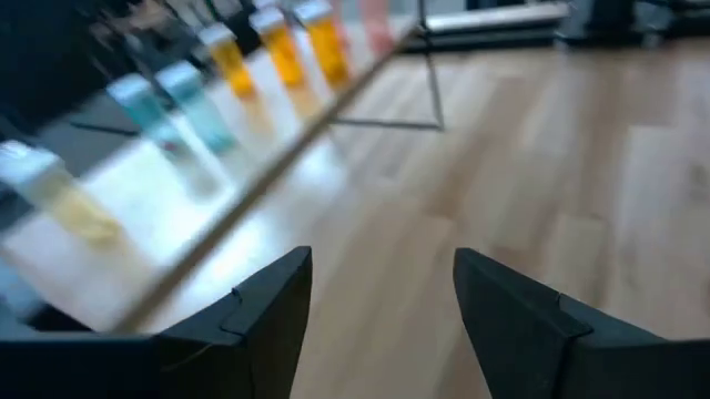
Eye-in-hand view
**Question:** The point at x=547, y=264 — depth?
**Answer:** Approx. 29.2 centimeters

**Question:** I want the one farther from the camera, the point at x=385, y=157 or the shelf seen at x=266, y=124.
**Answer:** The point at x=385, y=157

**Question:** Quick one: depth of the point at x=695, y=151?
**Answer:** Approx. 33.0 centimeters

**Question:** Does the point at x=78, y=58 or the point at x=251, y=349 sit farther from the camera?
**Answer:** The point at x=78, y=58

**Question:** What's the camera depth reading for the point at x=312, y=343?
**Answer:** Approx. 30.4 centimeters

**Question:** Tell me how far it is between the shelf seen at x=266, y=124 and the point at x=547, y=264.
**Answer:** Approx. 25.8 centimeters

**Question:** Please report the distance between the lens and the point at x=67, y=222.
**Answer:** Approx. 22.5 centimeters

